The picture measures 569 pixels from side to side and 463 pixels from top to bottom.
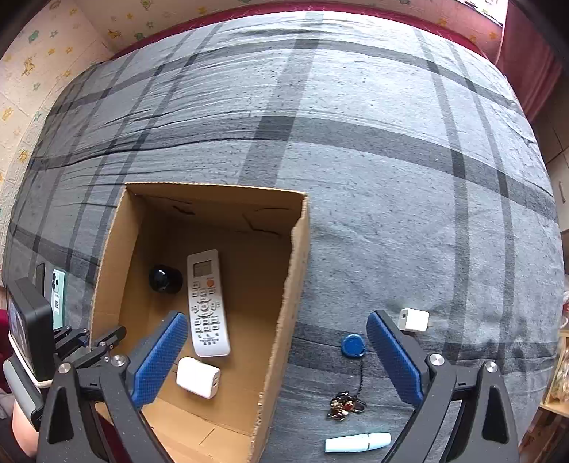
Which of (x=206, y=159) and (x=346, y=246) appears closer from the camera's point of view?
(x=346, y=246)

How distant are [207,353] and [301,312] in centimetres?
12.6

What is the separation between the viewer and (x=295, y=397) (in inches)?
8.78

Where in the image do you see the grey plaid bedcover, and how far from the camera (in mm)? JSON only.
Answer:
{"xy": [356, 140], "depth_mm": 311}

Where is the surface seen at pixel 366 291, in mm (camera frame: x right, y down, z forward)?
(99, 70, 251)

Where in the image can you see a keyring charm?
(343, 404)

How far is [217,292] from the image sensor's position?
10.15 inches

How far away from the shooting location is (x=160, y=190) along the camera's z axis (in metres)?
0.219

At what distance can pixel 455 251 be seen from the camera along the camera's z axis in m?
0.245

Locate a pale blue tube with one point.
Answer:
(357, 442)

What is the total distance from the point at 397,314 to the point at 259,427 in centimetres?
20.1

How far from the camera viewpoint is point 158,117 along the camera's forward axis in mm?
412

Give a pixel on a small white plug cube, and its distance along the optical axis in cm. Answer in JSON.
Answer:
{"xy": [414, 319], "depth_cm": 21.4}

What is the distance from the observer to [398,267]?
253 mm

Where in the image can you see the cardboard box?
(283, 287)

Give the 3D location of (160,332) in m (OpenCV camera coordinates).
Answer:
(-0.058, 0.046, 0.085)

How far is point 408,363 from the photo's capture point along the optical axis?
0.215ft

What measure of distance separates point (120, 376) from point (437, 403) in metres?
0.109

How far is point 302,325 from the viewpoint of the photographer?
250 millimetres

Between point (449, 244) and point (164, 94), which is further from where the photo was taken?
point (164, 94)

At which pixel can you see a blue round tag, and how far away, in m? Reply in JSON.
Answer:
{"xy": [353, 345], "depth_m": 0.231}

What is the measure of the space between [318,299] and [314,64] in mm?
451

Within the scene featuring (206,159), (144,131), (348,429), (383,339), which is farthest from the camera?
(144,131)
